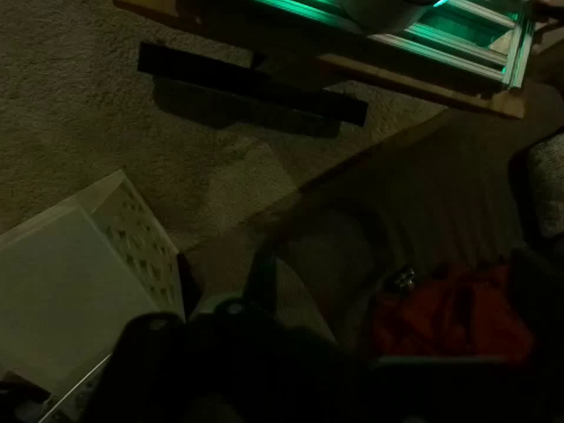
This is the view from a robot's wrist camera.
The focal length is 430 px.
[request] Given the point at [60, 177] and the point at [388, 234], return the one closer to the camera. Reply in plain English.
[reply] The point at [388, 234] is in front.
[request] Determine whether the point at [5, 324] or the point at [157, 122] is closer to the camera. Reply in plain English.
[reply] Looks like the point at [5, 324].
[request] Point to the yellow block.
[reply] The camera can't see the yellow block from here.
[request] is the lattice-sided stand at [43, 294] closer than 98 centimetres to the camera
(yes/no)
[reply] Yes.
